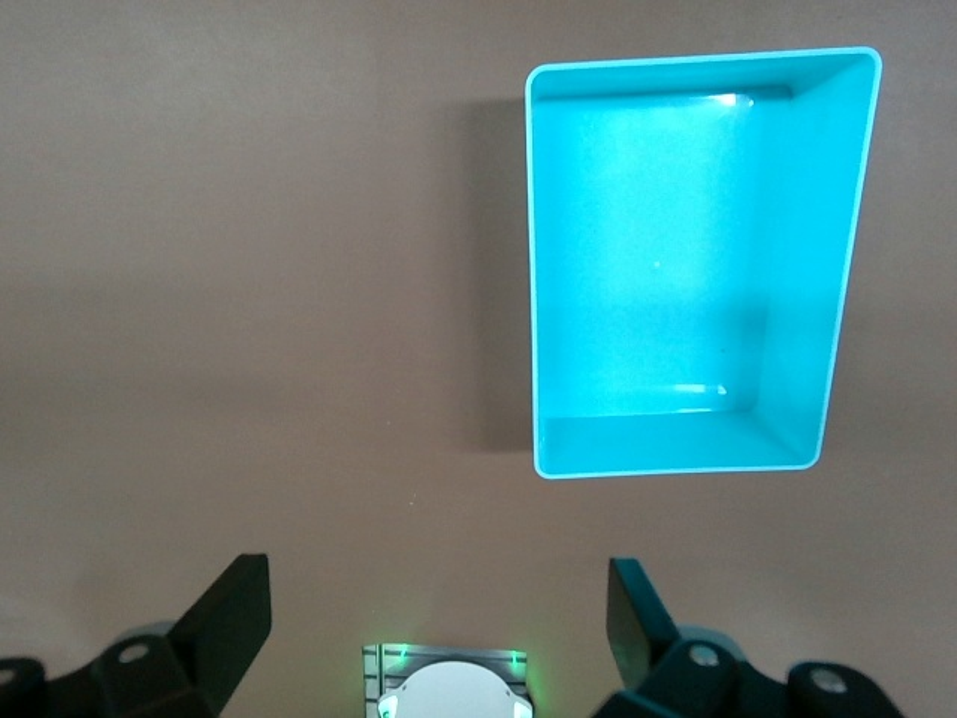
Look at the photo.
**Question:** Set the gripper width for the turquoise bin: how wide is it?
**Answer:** 255mm.

